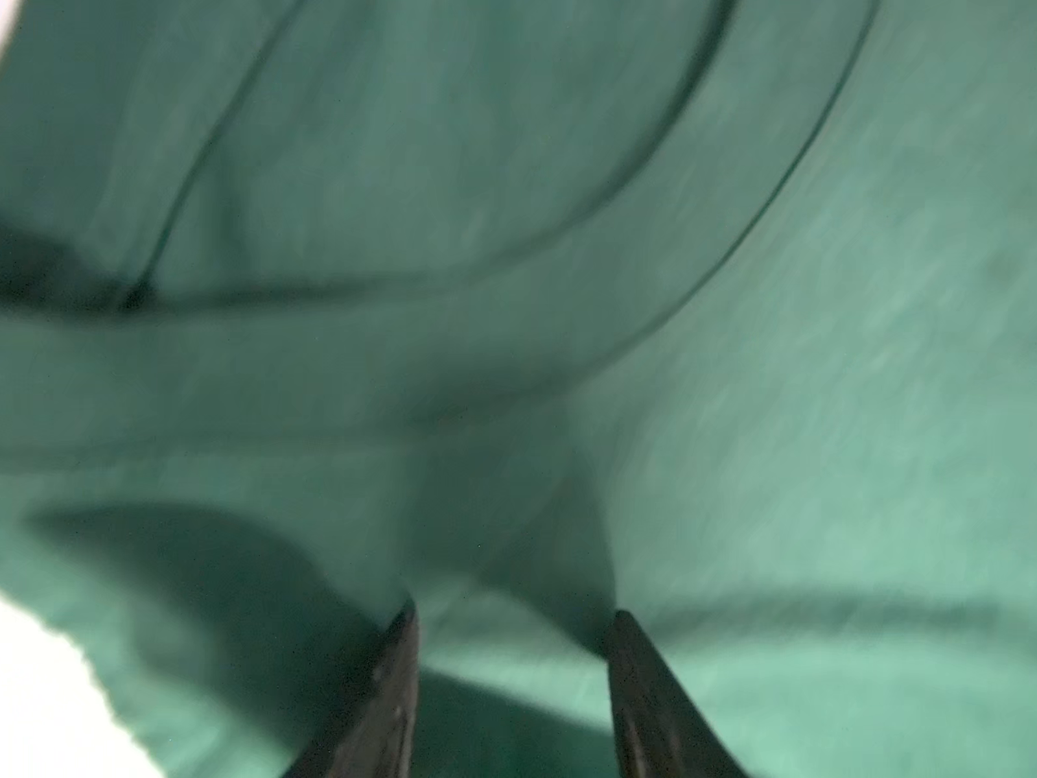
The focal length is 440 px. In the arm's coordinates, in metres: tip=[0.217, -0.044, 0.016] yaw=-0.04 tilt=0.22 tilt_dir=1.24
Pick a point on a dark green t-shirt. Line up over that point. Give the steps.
Dark green t-shirt: at (326, 341)
Where the gripper would land: (506, 631)
Gap right in the image: about -0.033 m
Gap up in the image: about 0.060 m
Image right, in the arm's axes = (cos(yaw), sin(yaw)) = (cos(-0.04), sin(-0.04)) = (0.999, -0.040)
Image up, in the arm's axes = (-sin(yaw), cos(yaw)) = (0.040, 0.999)
Move = gap right * image right + gap up * image up = -0.033 * (0.999, -0.040) + 0.060 * (0.040, 0.999) = (-0.031, 0.061) m
Goal = tip + move = (0.217, -0.044) + (-0.031, 0.061) = (0.186, 0.017) m
Distance to move = sqrt((-0.031)^2 + 0.061^2) = 0.068 m
Lined up already (within 0.02 m)? 0.068 >= 0.02, so no
